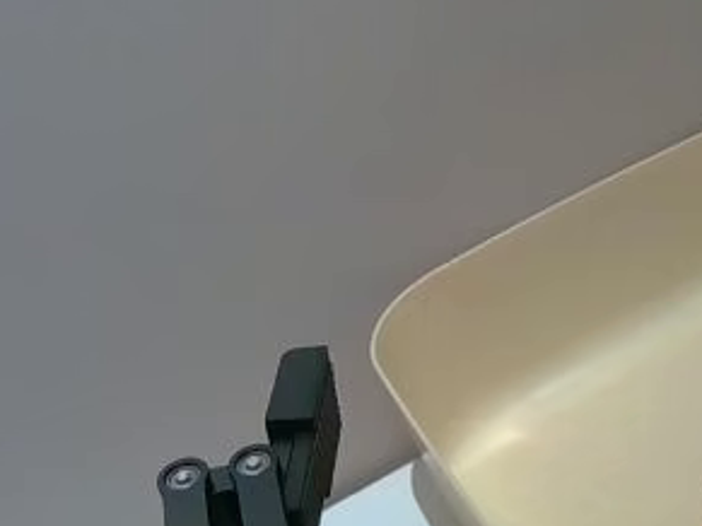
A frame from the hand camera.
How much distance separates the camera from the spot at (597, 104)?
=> The spot at (597, 104) sits about 40.6 centimetres away.
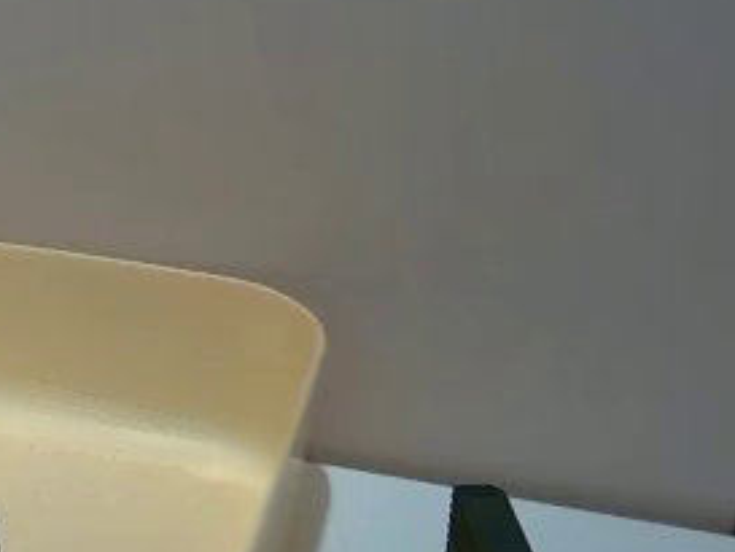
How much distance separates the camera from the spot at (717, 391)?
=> The spot at (717, 391) sits about 45.1 centimetres away.
